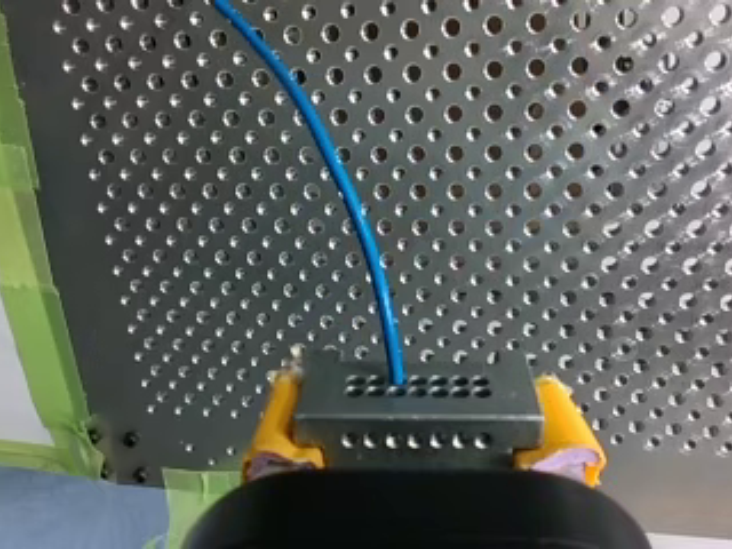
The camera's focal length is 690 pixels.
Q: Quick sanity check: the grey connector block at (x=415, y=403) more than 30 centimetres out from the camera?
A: no
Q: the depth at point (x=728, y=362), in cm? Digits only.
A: 35.9
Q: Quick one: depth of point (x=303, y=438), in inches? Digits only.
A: 4.4
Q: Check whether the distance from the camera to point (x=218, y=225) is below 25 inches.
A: yes
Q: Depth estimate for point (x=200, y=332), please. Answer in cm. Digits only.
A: 43.8
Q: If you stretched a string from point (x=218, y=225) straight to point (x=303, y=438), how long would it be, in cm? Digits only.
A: 31.1
